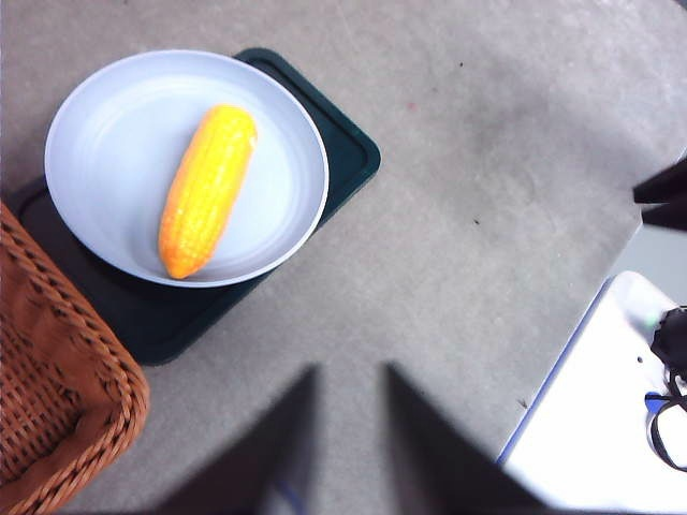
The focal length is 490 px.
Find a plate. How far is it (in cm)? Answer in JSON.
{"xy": [122, 129], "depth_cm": 39.2}
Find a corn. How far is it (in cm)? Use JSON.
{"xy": [208, 179], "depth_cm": 35.6}
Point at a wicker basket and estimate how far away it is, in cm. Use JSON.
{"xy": [72, 386], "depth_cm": 30.1}
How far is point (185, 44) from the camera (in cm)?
44.9
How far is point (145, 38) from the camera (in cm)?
44.0
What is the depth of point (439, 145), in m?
0.480
